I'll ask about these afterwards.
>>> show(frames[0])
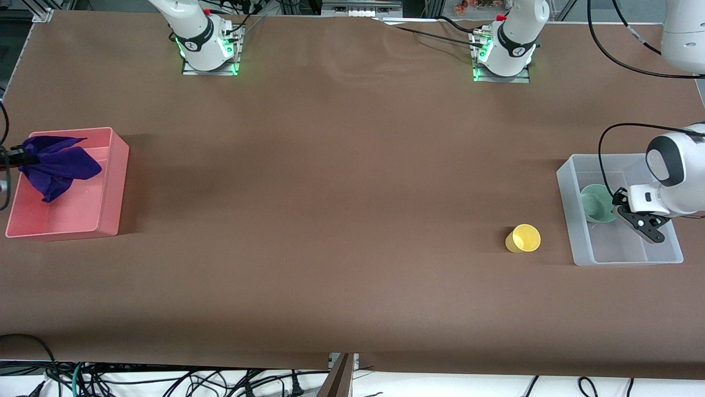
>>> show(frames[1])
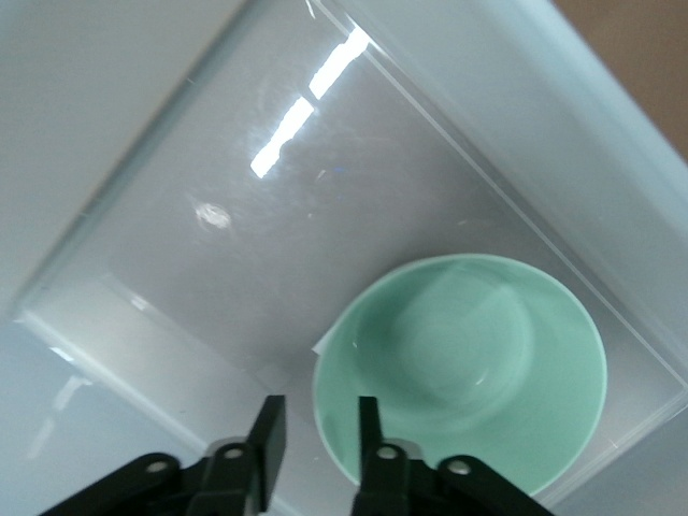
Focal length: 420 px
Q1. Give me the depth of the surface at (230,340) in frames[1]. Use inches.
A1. 8.5 inches

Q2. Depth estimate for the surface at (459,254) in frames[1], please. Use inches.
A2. 7.7 inches

